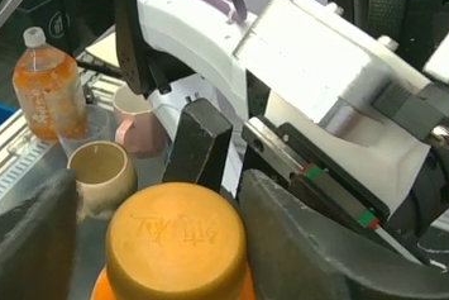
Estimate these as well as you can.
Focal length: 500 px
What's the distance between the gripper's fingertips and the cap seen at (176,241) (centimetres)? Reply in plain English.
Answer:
Looks like 2.3 cm.
